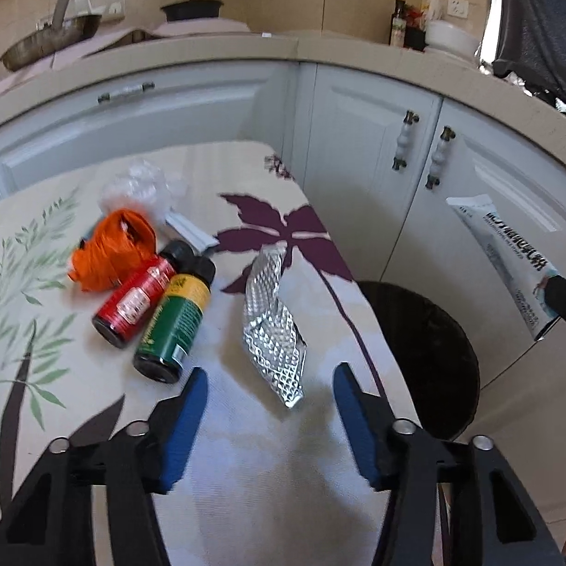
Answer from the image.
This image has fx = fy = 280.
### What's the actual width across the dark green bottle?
About 22 millimeters

